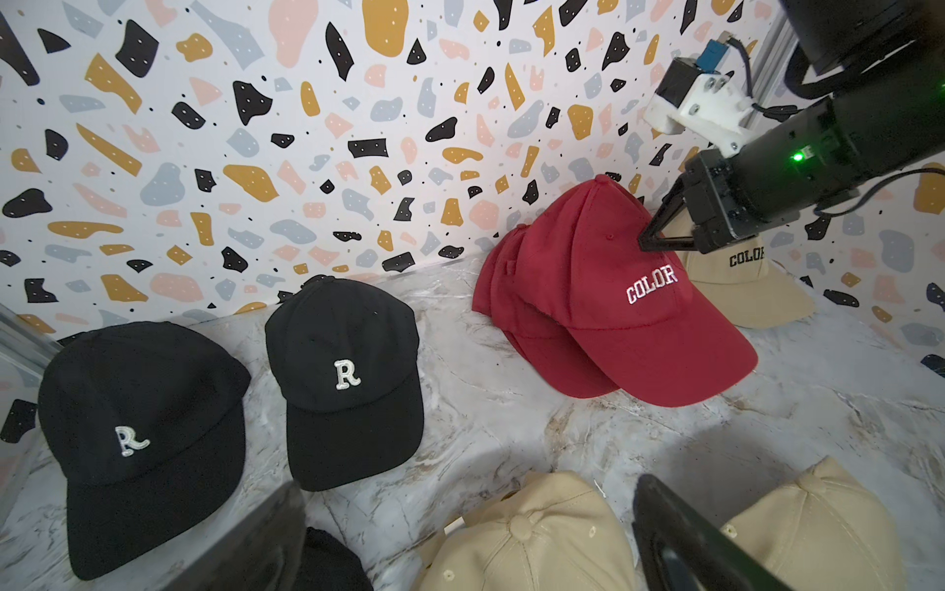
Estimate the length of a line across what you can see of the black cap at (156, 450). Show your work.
Real size ≈ 22.6 cm
Edge pixels: (129, 324), (174, 535)
Apparent size = √((174 − 129)² + (535 − 324)²) = 216 px
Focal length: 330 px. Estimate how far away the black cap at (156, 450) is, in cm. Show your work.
Depth = focal length × real size / apparent size = 330 × 22.6 / 216 = 34.5 cm
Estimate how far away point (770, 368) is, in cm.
43.8
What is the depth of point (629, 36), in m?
0.467
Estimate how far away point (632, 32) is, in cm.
46.4
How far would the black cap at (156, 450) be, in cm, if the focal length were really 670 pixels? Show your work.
Depth = focal length × real size / apparent size = 670 × 22.6 / 216 = 70.1 cm
